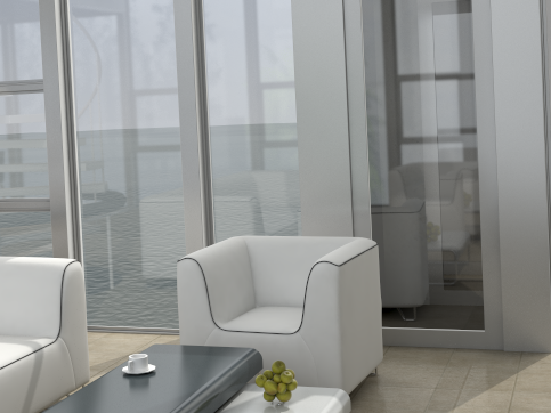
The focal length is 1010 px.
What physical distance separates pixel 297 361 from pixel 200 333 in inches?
19.3

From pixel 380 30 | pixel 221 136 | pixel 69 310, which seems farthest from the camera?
pixel 221 136

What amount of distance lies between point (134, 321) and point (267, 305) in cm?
146

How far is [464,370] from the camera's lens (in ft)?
17.4

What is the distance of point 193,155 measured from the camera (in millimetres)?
6034

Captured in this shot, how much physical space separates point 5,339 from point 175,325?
1.79 m

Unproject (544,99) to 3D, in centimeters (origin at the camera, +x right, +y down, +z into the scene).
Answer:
(144, -57, 551)

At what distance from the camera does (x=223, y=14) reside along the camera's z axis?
6.00 metres

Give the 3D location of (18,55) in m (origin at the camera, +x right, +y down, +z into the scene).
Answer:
(-1.66, -0.98, 6.42)

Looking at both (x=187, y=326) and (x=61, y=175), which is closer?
(x=187, y=326)

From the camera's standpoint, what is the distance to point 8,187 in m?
6.55

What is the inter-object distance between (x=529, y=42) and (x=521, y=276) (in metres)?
1.25

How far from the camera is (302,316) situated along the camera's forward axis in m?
4.62

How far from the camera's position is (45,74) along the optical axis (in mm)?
6258

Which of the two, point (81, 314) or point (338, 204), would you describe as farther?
point (338, 204)

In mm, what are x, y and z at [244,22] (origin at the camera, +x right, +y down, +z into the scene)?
(-183, -1095, 5964)

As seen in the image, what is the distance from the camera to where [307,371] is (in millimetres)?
4630

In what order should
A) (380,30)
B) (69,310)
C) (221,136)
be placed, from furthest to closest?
(221,136) → (380,30) → (69,310)

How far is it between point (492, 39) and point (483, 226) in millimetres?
1013

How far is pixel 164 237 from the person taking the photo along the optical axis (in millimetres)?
6271

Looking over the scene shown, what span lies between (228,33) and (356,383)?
2.32 metres

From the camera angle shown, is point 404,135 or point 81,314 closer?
point 81,314

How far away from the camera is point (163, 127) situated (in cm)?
619
